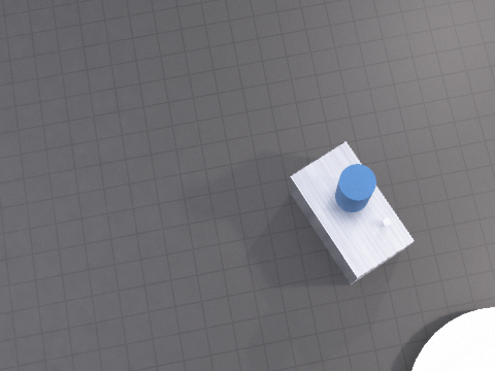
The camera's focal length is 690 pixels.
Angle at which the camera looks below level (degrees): 77°
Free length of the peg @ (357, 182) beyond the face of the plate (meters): 0.045 m
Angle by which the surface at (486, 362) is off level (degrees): 0°
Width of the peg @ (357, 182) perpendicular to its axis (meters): 0.024 m
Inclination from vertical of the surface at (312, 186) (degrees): 90°
